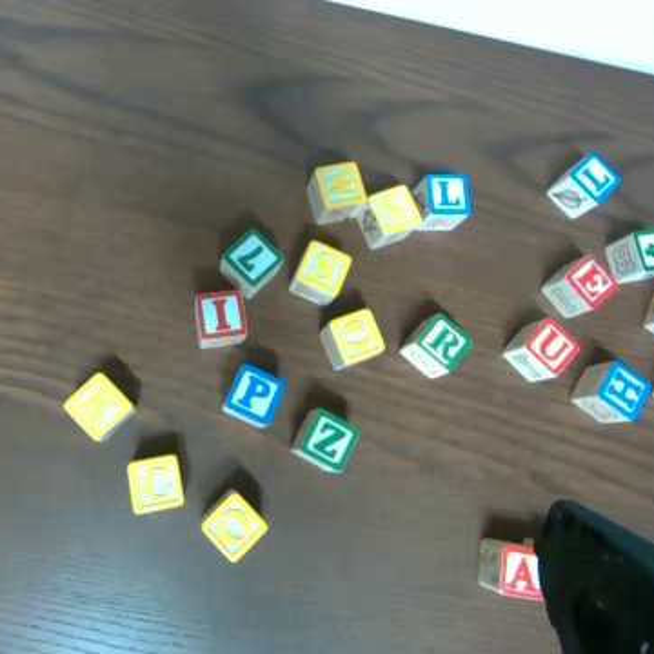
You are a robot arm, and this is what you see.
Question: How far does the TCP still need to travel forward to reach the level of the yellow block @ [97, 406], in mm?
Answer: 225

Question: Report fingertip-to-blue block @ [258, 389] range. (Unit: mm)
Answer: 271

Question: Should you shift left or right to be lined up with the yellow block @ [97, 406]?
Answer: left

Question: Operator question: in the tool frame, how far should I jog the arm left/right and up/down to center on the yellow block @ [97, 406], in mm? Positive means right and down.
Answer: (-91, 125)

